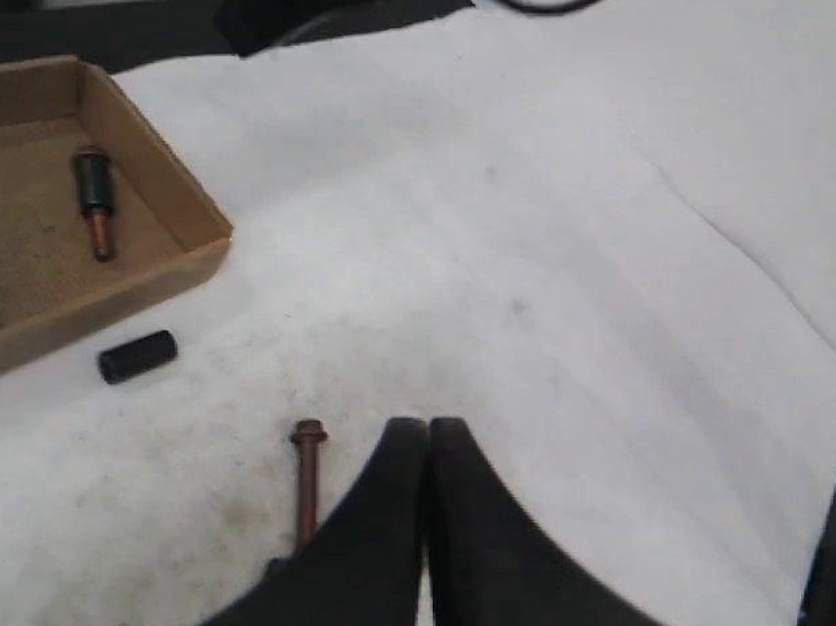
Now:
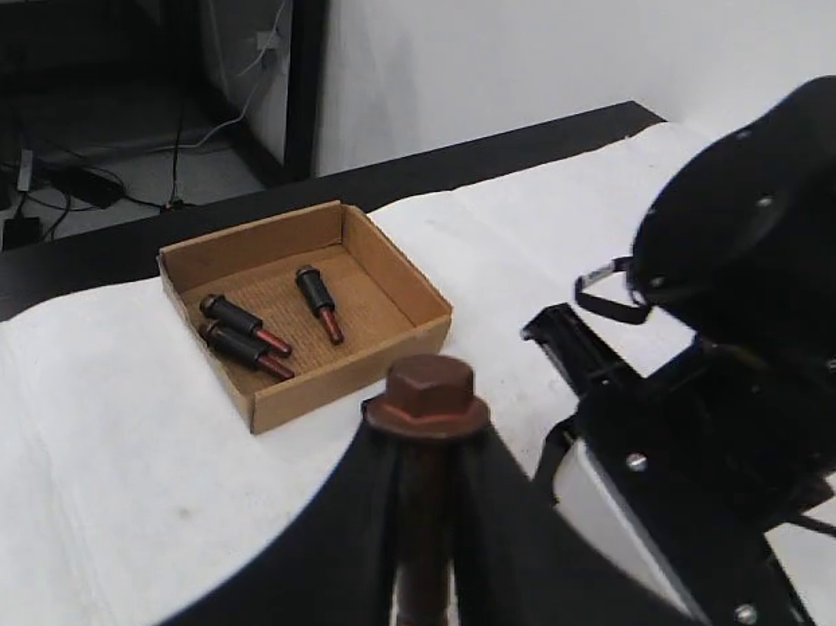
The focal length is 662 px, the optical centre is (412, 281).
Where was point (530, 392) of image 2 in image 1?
[320, 333]
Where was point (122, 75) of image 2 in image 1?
out of view
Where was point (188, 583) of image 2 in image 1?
out of view
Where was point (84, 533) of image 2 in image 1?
out of view
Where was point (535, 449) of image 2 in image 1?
[322, 404]
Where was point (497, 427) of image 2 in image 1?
[281, 379]
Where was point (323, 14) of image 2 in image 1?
out of view
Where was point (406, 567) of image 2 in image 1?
moved
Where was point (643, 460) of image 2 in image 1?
moved
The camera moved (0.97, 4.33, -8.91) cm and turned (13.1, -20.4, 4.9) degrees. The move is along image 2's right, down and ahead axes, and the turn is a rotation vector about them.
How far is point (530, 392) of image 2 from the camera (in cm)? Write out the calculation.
Same point in image 1: (320, 333)
Lens distortion: small
With the camera's turn undone = (320, 333) rotated by (-13.1, 20.4, -4.9) degrees = (573, 492)
Shift in y = 492 − 392 = 100 px
Pixels from centre = 492 − 281 = 211 px
Depth = (focal length × move down − pixels from centre × move ahead) ÷ shift = (662 × 4.33 − 211 × (-8.91)) ÷ 100 = (2866.46 − (-1880.01)) ÷ 100 = 4746.47 ÷ 100 = 47.5 cm
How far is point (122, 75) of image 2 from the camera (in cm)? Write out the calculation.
Same point in image 1: out of view, so can't triangulate
Depth ≈ 202.2 cm
